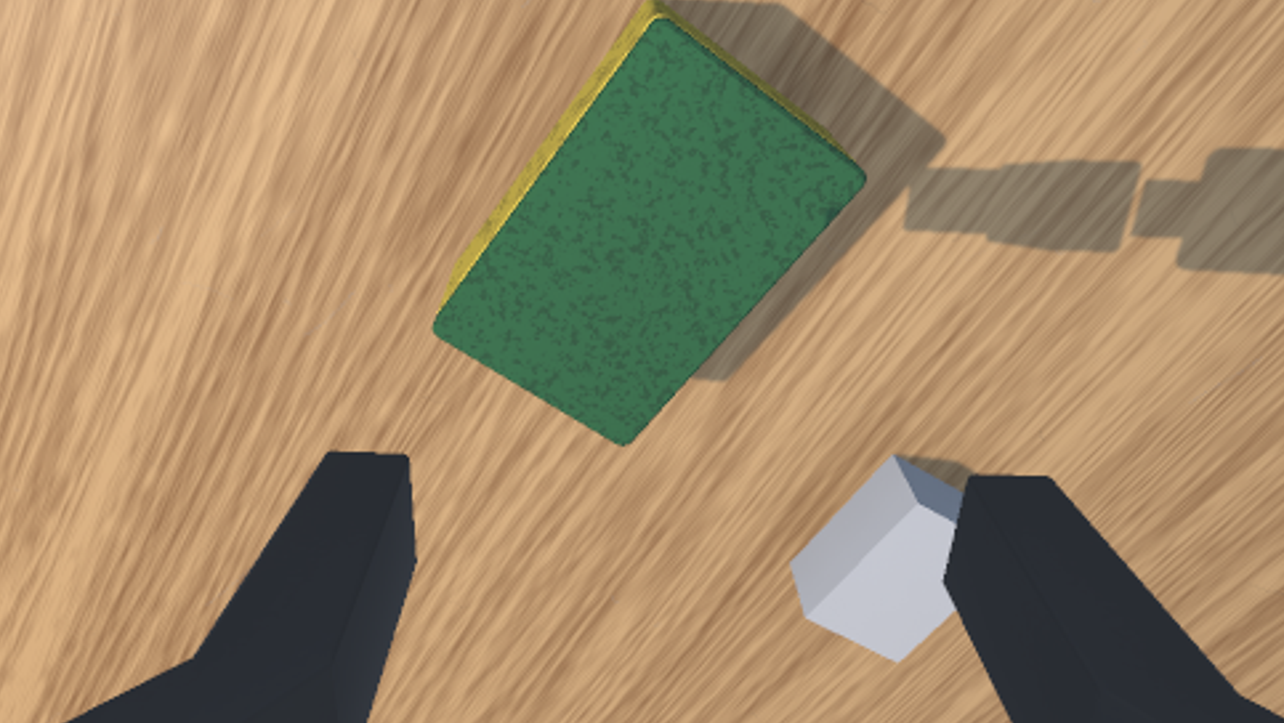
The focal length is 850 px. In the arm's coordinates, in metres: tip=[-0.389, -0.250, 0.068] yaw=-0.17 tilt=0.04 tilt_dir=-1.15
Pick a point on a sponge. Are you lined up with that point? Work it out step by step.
Sponge: at (644, 227)
Spot straight below the gripper: (642, 221)
Error right in the image ~ 0.000 m
Error up in the image ~ -0.001 m
Image right, in the arm's axes = (cos(yaw), sin(yaw)) = (cos(-0.17), sin(-0.17)) = (0.986, -0.169)
Image up, in the arm's axes = (-sin(yaw), cos(yaw)) = (0.169, 0.986)
Move = error right * image right + error up * image up = 0.000 * (0.986, -0.169) + (-0.001) * (0.169, 0.986) = (0.000, -0.001) m
Target = tip + move = (-0.389, -0.250) + (0.000, -0.001) = (-0.389, -0.251) m
Length of the move = sqrt(0.000**2 + (-0.001)**2) = 0.001 m
Lined up (within 0.02 m)? 0.001 < 0.02, so yes
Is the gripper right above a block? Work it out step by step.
Block: at (883, 562)
Spot straight below the gripper: (642, 221)
Error right in the image ~ 0.074 m
Error up in the image ~ -0.108 m
Image right, in the arm's axes = (cos(yaw), sin(yaw)) = (cos(-0.17), sin(-0.17)) = (0.986, -0.169)
Image up, in the arm's axes = (-sin(yaw), cos(yaw)) = (0.169, 0.986)
Move = error right * image right + error up * image up = 0.074 * (0.986, -0.169) + (-0.108) * (0.169, 0.986) = (0.055, -0.119) m
Target = tip + move = (-0.389, -0.250) + (0.055, -0.119) = (-0.334, -0.369) m
Length of the move = sqrt(0.055**2 + (-0.119)**2) = 0.131 m
Lined up (within 0.02 m)? 0.131 >= 0.02, so no
